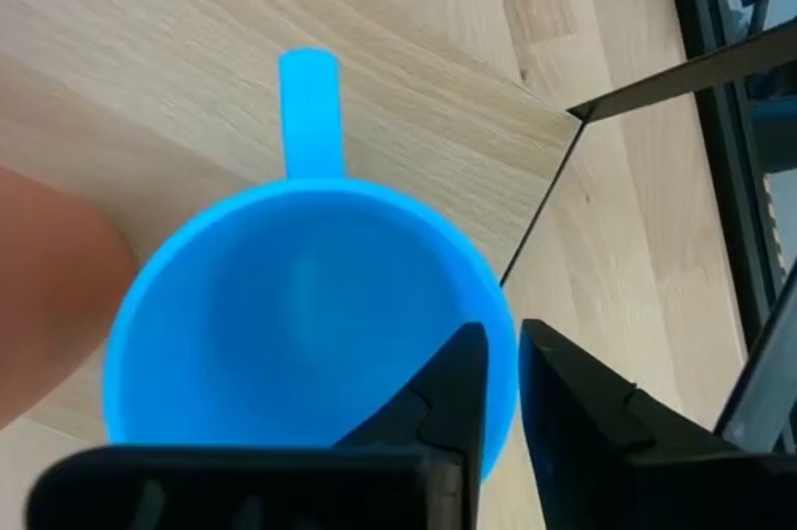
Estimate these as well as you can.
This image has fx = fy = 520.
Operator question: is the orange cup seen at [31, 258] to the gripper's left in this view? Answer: Yep
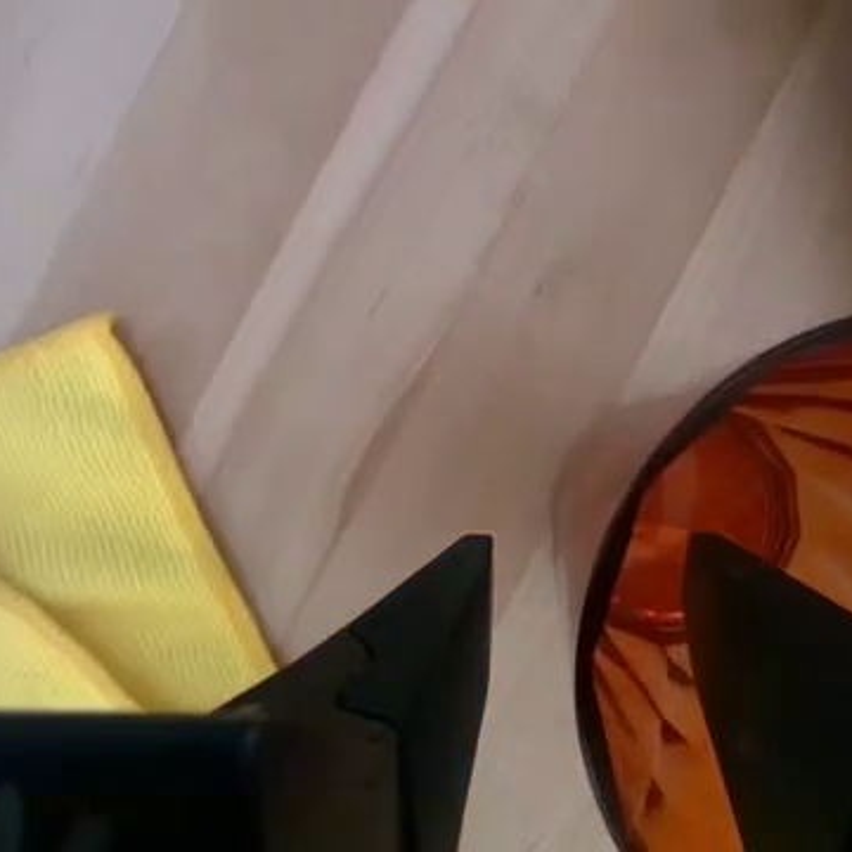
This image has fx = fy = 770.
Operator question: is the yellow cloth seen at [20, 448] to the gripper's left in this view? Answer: Yep
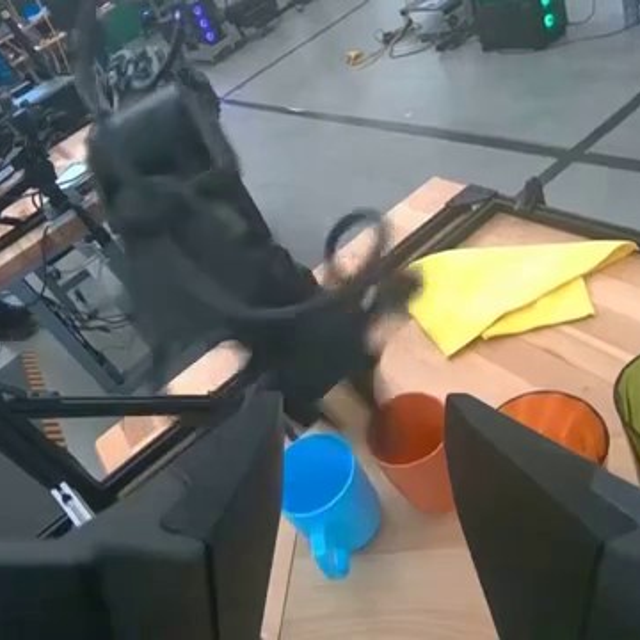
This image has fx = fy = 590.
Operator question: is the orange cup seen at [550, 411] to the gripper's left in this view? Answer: Nope
